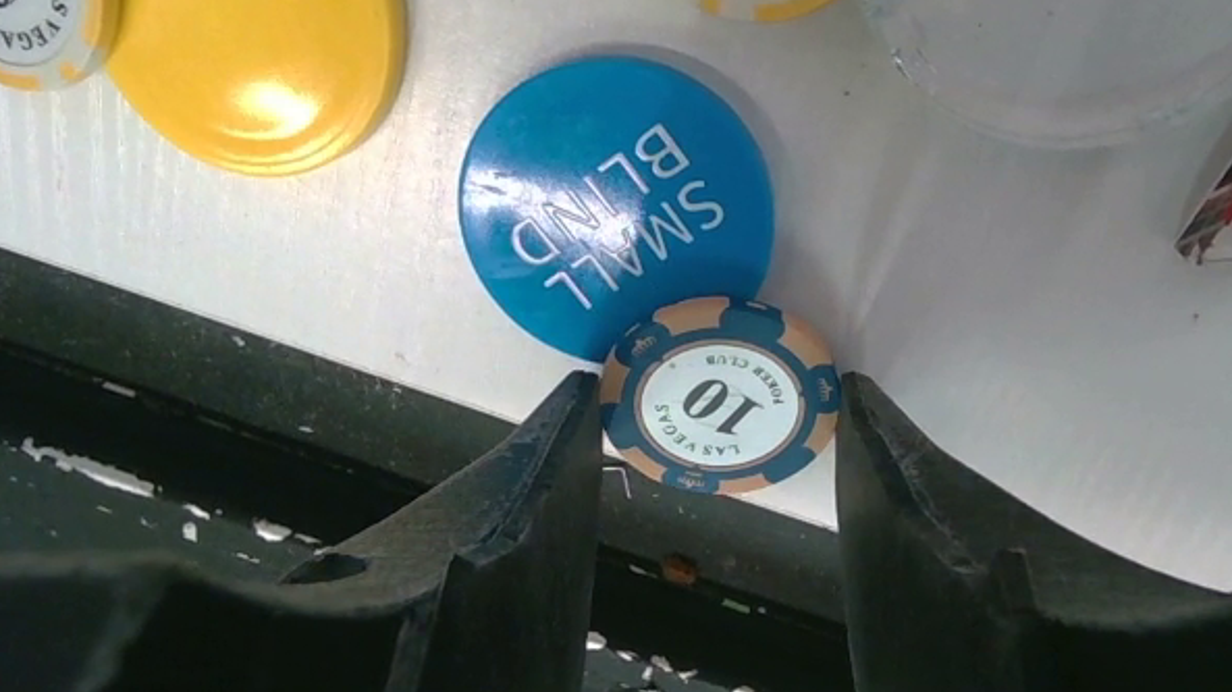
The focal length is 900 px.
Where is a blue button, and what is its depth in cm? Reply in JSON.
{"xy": [618, 192], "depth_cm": 13.8}
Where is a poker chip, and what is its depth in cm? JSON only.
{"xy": [721, 385], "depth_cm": 14.4}
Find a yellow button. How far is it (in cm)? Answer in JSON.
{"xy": [256, 57], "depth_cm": 13.6}
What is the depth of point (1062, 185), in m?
0.135
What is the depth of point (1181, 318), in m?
0.141
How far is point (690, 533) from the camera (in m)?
0.187
